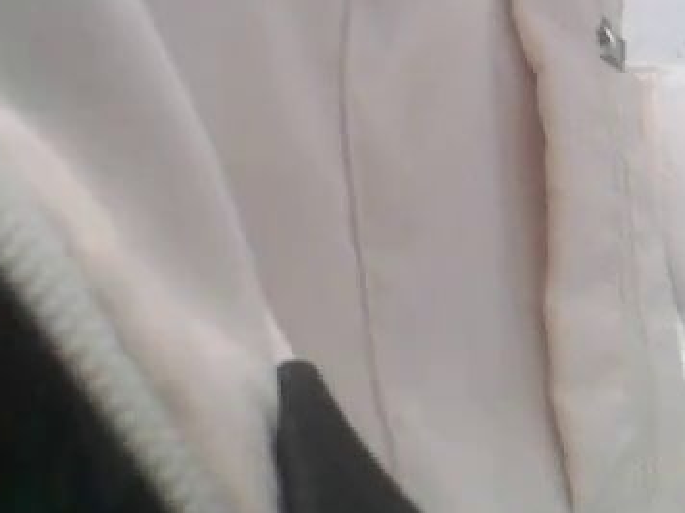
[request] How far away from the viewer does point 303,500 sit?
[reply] Maybe 8.6 cm.
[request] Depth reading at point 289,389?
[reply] Point 289,389 sits about 10.9 cm away.
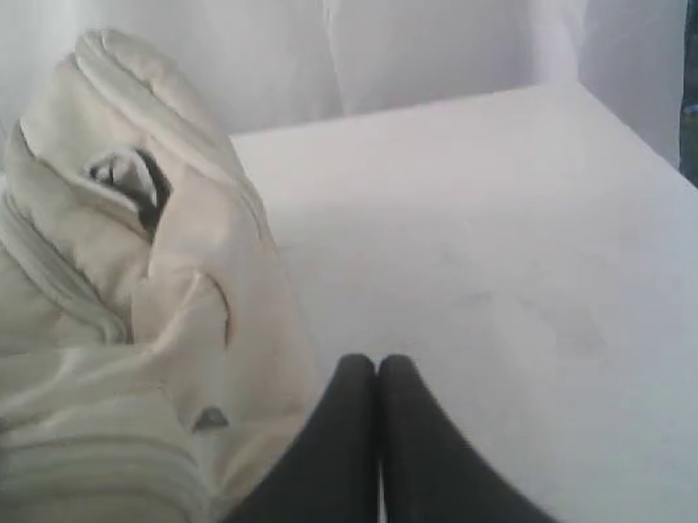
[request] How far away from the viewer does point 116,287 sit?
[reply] Maybe 28.0 cm.
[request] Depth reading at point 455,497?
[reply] Point 455,497 sits about 7.4 cm away.
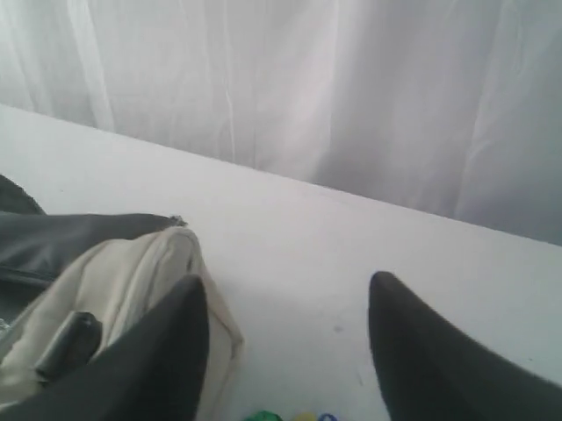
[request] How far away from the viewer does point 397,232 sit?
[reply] Maybe 73.5 cm.
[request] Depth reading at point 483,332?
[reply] Point 483,332 sits about 54.7 cm away.
